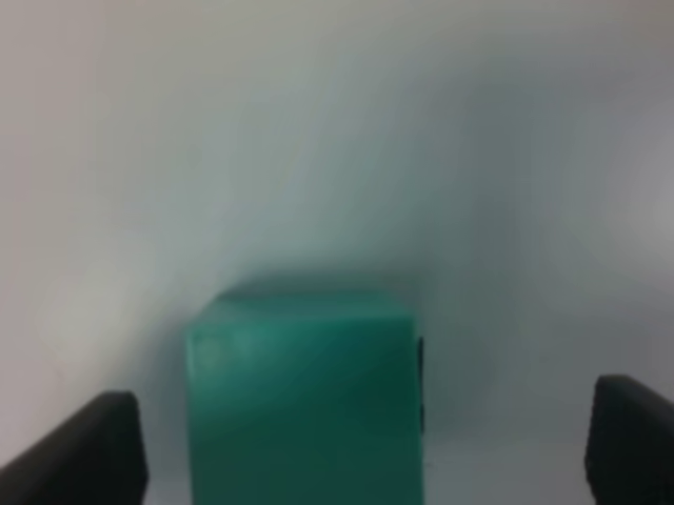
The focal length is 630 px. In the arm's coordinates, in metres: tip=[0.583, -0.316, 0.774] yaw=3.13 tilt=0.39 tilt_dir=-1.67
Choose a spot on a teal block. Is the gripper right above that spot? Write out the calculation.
Teal block: pixel (304, 404)
Spot straight below the gripper: (359, 419)
Gap right in the image ≈ -0.010 m
Gap up in the image ≈ 0.006 m
Image right, in the arm's axes = (cos(yaw), sin(yaw)) = (cos(3.13), sin(3.13)) = (-1.000, 0.012)
Image up, in the arm's axes = (-sin(yaw), cos(yaw)) = (-0.012, -1.000)
Move = gap right × image right + gap up × image up = -0.010 × (-1.000, 0.012) + 0.006 × (-0.012, -1.000) = (0.010, -0.006) m
Target = tip + move = (0.583, -0.316) + (0.010, -0.006) = (0.593, -0.322) m
Distance to move = √(0.010² + (-0.006)²) = 0.012 m
Lined up (within 0.02 m)? 0.012 < 0.02, so yes
